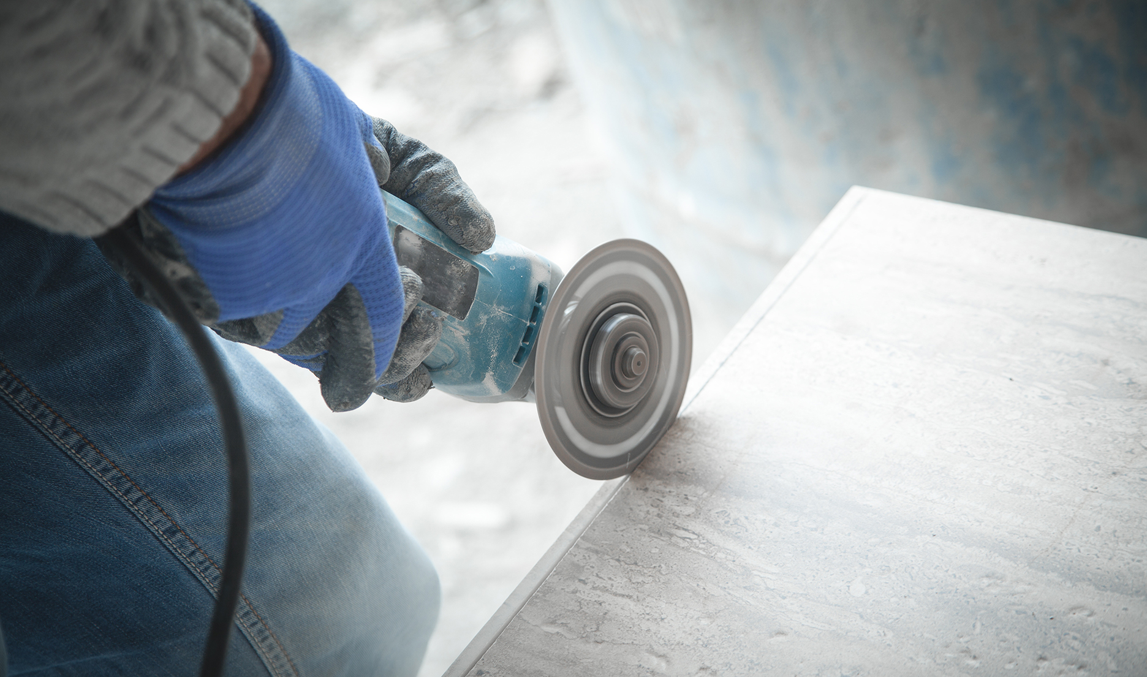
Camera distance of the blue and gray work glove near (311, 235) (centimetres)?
35.3 centimetres
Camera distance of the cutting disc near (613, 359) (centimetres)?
46.2 centimetres
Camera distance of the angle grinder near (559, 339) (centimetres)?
44.4 centimetres
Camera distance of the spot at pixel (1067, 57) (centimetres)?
64.0 centimetres
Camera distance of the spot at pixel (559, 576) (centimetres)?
43.2 centimetres
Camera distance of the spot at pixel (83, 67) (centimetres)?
26.9 centimetres
